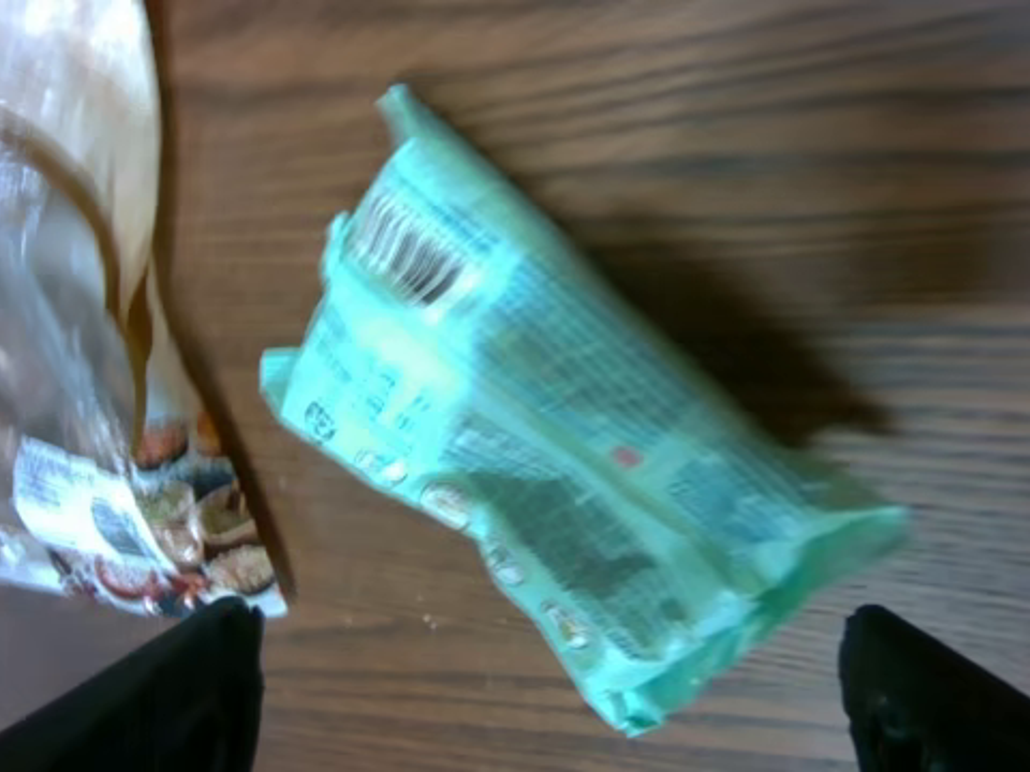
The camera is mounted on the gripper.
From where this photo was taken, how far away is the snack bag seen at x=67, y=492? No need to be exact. 8 in.
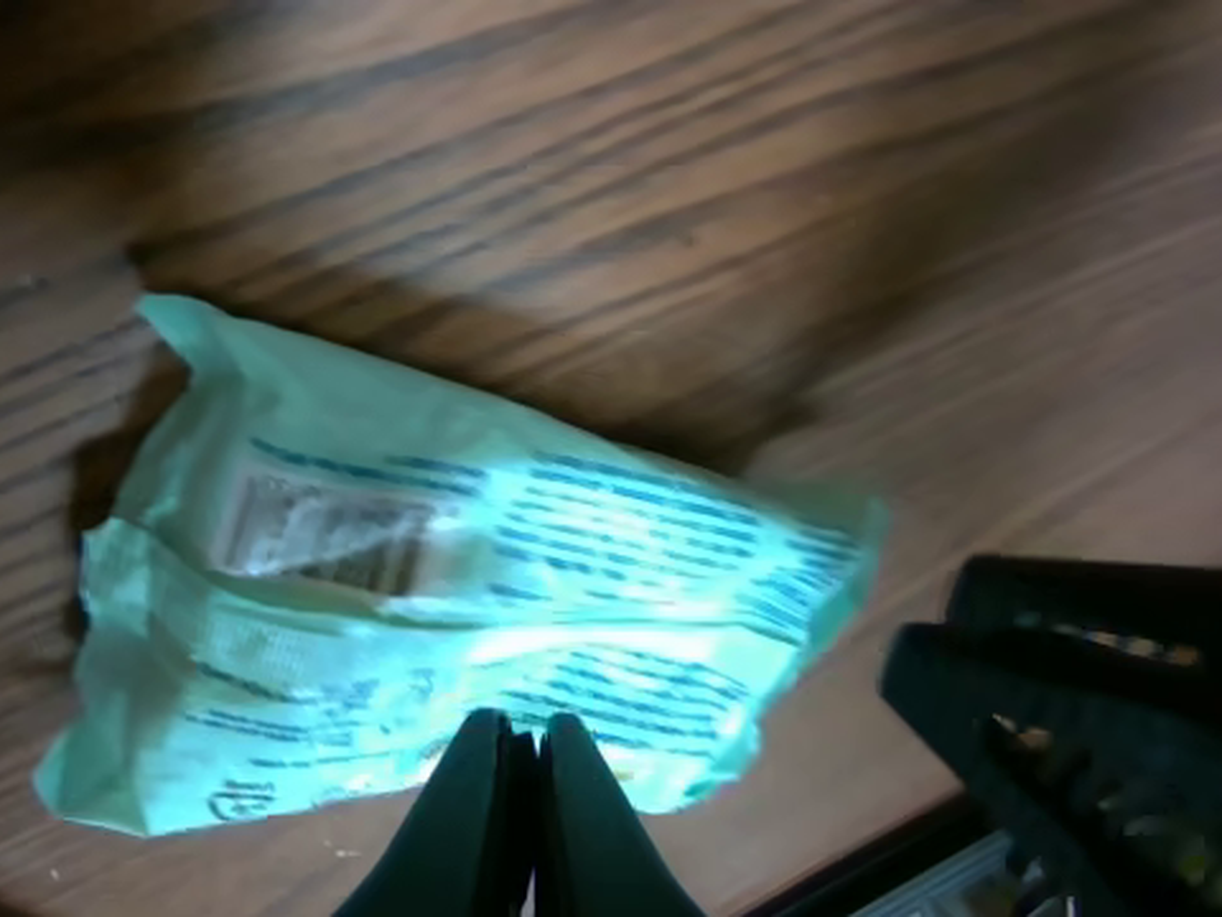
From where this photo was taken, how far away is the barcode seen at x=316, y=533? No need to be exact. 4 in.
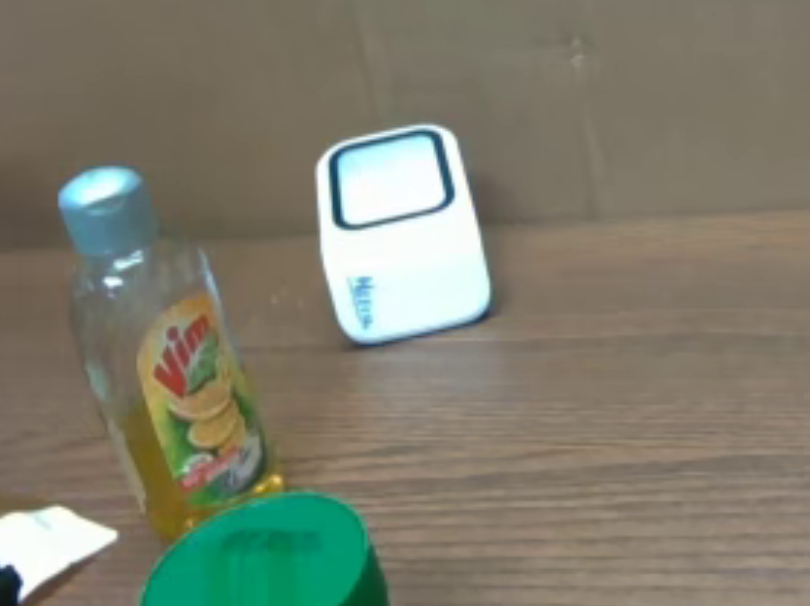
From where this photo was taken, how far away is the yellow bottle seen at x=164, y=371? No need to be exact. 15 in.
